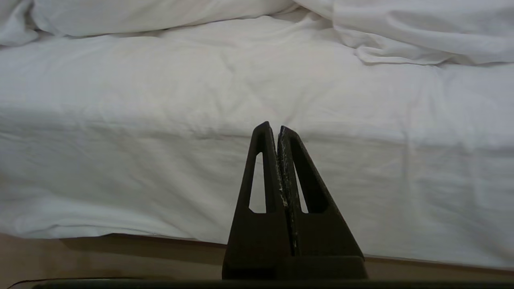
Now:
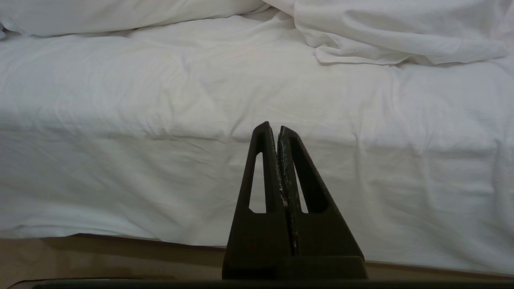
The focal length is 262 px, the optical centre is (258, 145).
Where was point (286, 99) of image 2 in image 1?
[335, 99]
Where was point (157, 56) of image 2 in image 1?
[197, 56]
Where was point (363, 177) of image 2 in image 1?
[409, 175]
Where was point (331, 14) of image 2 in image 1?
[374, 14]
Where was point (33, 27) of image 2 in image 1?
[69, 28]
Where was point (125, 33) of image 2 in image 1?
[156, 33]
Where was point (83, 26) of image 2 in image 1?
[118, 26]
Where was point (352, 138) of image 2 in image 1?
[402, 137]
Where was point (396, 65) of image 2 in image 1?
[437, 65]
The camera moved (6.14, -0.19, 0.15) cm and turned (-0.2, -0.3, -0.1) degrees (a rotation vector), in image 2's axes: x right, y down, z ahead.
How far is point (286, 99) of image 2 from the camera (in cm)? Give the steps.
Same point in image 1: (335, 99)
Lens distortion: small
Without the rotation = (335, 99) rotated by (0.2, 0.3, 0.1) degrees = (337, 98)
Disparity in x = 337 - 286 = 51 px
Pixels from centre = 337 - 258 = 79 px
Depth = (focal length * move right - pixels from centre * move ahead) / disparity = (262 * 6.14 - 79 * 0.15) / 51 = (1608.68 - 11.85) / 51 = 1596.83 / 51 = 31.3 cm
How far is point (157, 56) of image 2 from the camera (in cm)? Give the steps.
Same point in image 1: (197, 56)
Lens distortion: small
Without the rotation = (197, 56) rotated by (0.2, 0.3, 0.1) degrees = (199, 55)
Disparity in x = 199 - 157 = 42 px
Pixels from centre = 199 - 258 = -59 px
Depth = (focal length * move right - pixels from centre * move ahead) / disparity = (262 * 6.14 - (-59) * 0.15) / 42 = (1608.68 - (-8.85)) / 42 = 1617.53 / 42 = 38.5 cm
